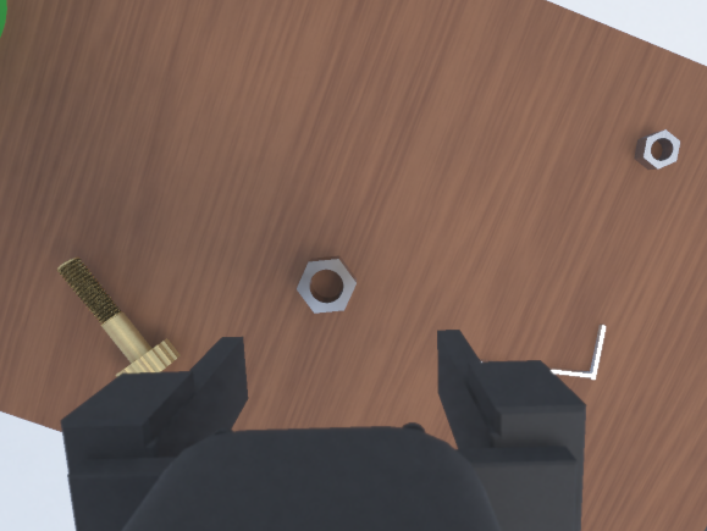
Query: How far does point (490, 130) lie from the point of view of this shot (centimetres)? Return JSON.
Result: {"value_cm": 23.8}
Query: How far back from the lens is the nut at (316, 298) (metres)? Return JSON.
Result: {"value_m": 0.240}
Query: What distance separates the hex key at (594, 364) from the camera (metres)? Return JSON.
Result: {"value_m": 0.251}
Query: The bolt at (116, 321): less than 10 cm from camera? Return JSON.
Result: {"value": false}
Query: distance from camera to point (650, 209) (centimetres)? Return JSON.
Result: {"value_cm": 24.2}
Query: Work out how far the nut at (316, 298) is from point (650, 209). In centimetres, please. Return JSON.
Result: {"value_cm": 17.4}
